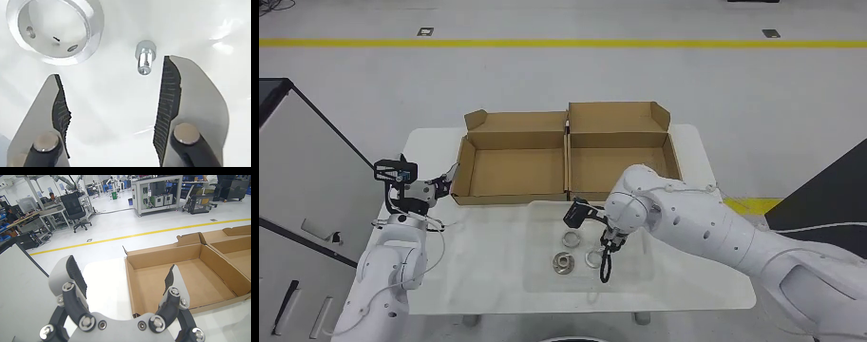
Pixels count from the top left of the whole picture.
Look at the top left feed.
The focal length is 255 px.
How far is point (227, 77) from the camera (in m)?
0.163
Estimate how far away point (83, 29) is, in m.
0.146
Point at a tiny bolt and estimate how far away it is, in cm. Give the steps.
Position in the image: (144, 57)
Edges: (145, 40), (145, 75)
Apparent size = 75 − 40 = 35 px
Actual size ≈ 2.1 cm
Depth = focal length × actual size / apparent size = 255 × 2.1 / 35 = 15.3 cm
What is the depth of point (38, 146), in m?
0.086
